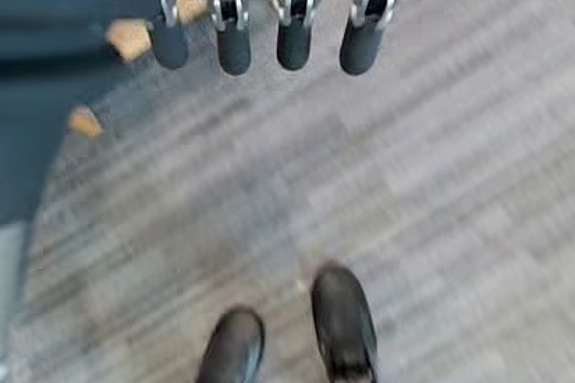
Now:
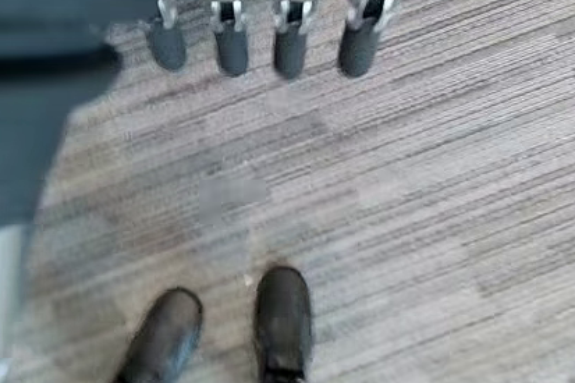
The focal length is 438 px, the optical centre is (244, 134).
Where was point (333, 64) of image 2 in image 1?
[340, 70]
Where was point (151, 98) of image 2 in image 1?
[182, 135]
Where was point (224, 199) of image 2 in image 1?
[264, 214]
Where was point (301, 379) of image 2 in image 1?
[370, 372]
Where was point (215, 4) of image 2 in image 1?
on the gripper
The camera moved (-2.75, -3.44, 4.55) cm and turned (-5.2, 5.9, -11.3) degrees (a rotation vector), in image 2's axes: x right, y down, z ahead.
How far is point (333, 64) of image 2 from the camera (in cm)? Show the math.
Match in image 1: (340, 70)
Lens distortion: small
With the camera's turn undone = (340, 70) rotated by (5.2, -5.9, 11.3) degrees = (309, 46)
Parallax in x = 309 - 333 = -24 px
Pixels from centre = 309 - 244 = 65 px
Depth = (focal length · move right - pixels from centre · move ahead) / parallax = (438 · (-2.75) - 65 · 4.55) / (-24) = (-1204.5 - 295.75) / (-24) = -1500.25 / (-24) = 62.5 cm
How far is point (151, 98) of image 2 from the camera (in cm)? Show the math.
Match in image 1: (182, 135)
Lens distortion: small
With the camera's turn undone = (182, 135) rotated by (5.2, -5.9, 11.3) degrees = (140, 78)
Parallax in y = 78 - 98 = -20 px
Pixels from centre = 78 - 134 = -56 px
Depth = (focal length · move down - pixels from centre · move ahead) / parallax = (438 · (-3.44) - (-56) · 4.55) / (-20) = (-1506.72 - (-254.8)) / (-20) = -1251.92 / (-20) = 62.6 cm
